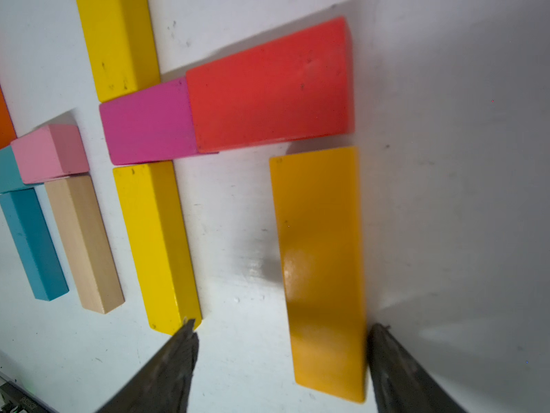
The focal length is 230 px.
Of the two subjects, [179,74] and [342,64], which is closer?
[342,64]

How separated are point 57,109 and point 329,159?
0.616 ft

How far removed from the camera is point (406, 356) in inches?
3.01

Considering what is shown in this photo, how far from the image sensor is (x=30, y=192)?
0.19 m

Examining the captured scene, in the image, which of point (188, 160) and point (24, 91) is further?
point (24, 91)

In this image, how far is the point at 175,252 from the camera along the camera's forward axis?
123mm

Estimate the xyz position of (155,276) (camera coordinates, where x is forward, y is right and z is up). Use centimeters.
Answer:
(12.6, -6.5, -3.6)

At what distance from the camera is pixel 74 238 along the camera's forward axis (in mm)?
155

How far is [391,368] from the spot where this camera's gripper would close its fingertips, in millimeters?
38

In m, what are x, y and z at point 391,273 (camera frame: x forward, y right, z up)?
(0.087, 0.044, -0.023)

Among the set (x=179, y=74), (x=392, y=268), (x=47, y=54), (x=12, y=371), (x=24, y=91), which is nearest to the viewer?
(x=392, y=268)

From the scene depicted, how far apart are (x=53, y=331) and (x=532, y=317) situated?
0.37m

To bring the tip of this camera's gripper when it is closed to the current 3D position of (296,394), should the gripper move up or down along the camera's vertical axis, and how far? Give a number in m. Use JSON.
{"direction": "down", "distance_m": 0.042}

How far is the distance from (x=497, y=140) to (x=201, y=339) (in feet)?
0.54

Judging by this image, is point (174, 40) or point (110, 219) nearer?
point (174, 40)

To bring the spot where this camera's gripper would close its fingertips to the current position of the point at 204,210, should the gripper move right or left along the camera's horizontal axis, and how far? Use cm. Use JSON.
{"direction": "left", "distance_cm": 4.1}

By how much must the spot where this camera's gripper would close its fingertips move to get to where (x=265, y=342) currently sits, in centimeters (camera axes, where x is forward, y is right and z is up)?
(2.8, -1.0, -1.6)

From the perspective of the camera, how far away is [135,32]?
10.0cm

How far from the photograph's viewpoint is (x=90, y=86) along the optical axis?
0.443ft

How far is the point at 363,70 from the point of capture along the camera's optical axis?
0.250ft

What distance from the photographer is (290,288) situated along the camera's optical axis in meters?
0.09

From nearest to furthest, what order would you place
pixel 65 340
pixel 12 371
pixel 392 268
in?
pixel 392 268, pixel 65 340, pixel 12 371

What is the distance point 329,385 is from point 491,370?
5.6 centimetres

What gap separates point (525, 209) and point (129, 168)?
155 millimetres

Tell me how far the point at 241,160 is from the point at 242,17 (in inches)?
1.97

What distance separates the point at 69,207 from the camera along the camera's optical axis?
149 mm

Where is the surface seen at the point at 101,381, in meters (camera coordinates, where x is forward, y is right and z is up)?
(0.221, -0.166, -0.156)
